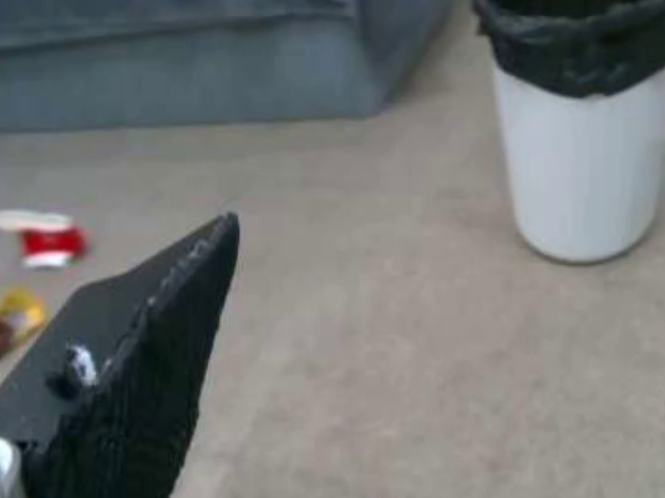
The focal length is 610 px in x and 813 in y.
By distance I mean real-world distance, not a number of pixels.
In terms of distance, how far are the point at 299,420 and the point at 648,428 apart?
0.378m

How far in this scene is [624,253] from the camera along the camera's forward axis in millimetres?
746

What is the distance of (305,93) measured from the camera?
125.8 centimetres

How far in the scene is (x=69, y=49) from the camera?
4.811 ft

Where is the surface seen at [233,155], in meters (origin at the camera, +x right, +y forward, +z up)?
(-0.193, 1.262, 0.140)

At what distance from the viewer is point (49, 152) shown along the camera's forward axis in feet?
5.036

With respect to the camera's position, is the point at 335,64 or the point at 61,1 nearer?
the point at 335,64

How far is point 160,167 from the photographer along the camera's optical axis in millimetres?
1306

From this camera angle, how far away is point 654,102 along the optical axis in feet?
2.172

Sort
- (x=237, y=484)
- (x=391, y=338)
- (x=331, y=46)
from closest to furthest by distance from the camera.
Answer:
(x=237, y=484)
(x=391, y=338)
(x=331, y=46)

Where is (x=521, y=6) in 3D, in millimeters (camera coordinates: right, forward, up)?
(255, 802, 246)

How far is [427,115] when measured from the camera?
45.70 inches

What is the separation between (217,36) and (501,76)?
731mm

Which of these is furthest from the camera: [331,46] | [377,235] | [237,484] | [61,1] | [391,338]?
[61,1]

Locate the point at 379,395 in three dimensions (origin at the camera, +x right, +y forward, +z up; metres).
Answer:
(0.055, 0.706, -0.127)

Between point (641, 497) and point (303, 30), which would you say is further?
point (303, 30)

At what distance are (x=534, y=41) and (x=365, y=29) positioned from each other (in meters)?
0.510

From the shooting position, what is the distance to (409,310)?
2.599 feet

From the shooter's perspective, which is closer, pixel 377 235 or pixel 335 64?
pixel 377 235

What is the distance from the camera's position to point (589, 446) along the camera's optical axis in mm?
575

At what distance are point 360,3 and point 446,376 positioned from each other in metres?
0.596

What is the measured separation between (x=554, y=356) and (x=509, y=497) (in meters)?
0.156

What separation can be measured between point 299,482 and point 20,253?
31.00 inches
